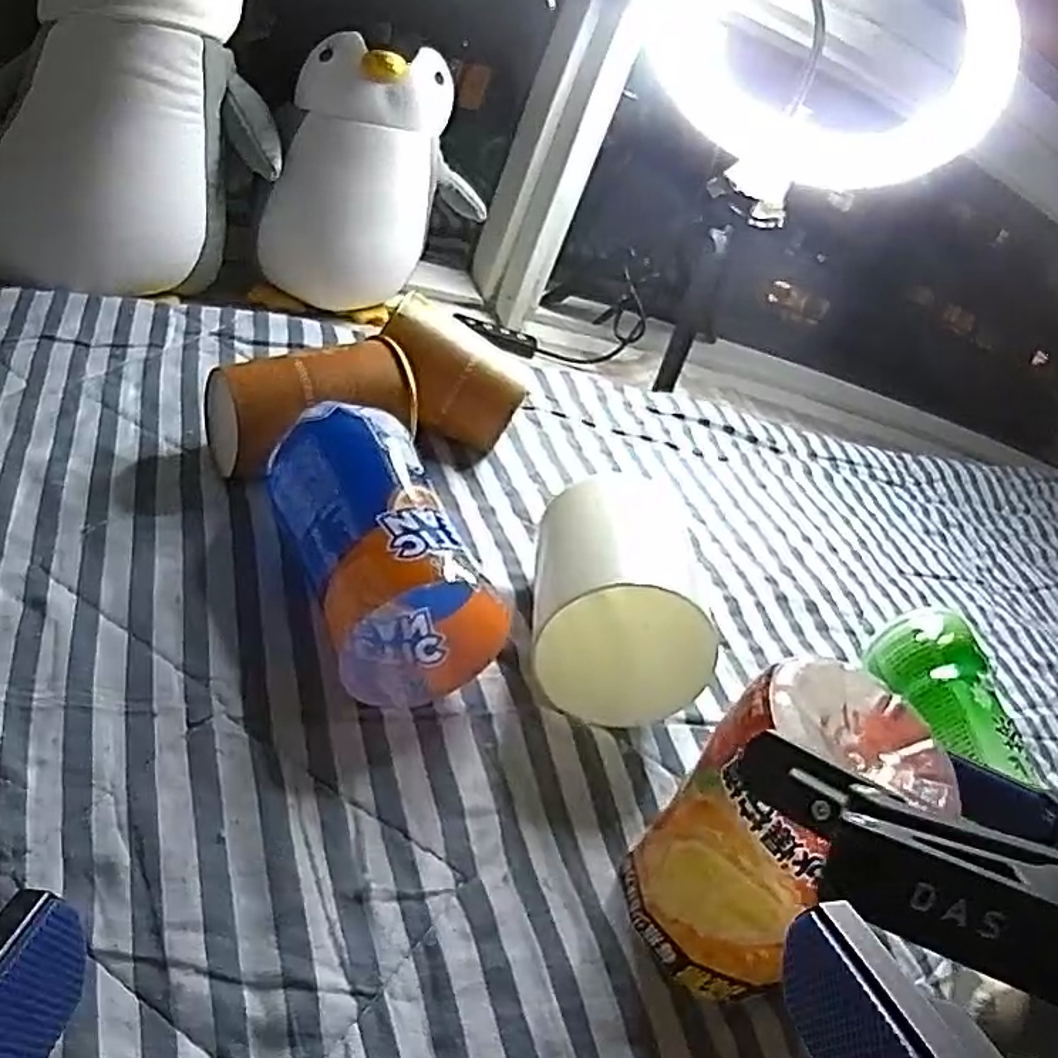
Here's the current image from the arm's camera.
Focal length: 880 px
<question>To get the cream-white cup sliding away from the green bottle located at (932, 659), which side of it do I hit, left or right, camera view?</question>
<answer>Right.</answer>
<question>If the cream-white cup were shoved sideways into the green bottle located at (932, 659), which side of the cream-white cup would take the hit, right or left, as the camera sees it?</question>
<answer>Right.</answer>
